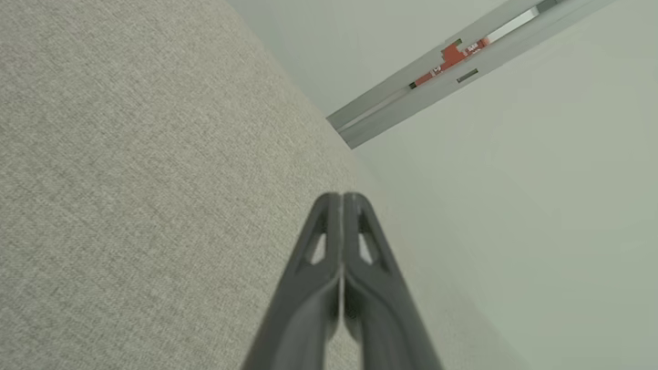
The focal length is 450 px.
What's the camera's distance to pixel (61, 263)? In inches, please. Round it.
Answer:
Pixel (61, 263) is at a depth of 7 in.
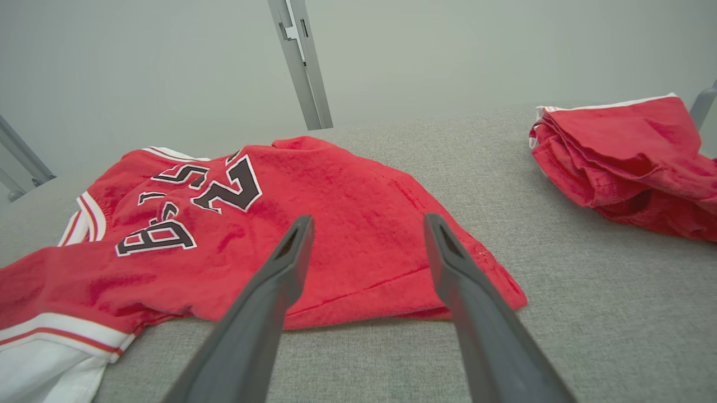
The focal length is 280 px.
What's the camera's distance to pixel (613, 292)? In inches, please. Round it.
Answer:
Pixel (613, 292) is at a depth of 7 in.
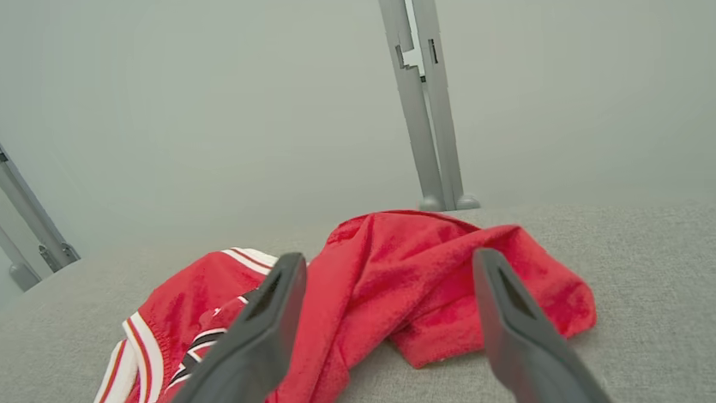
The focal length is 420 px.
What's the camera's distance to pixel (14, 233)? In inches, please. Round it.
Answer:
Pixel (14, 233) is at a depth of 43 in.
